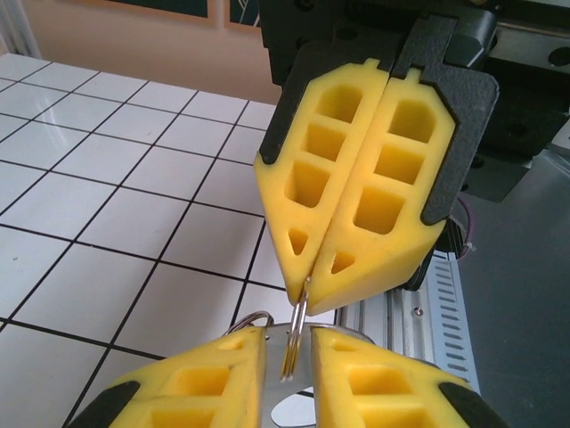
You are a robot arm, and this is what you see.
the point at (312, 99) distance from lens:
9.5 cm.
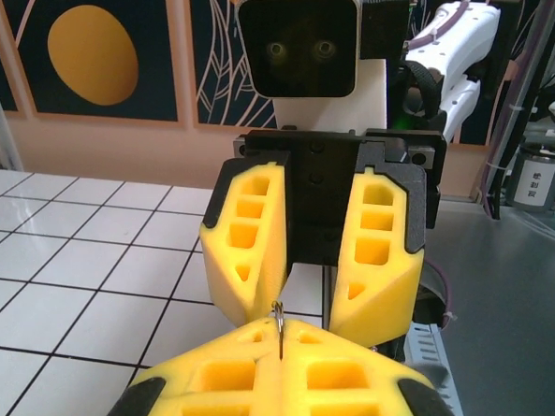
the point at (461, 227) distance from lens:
65.3 cm.
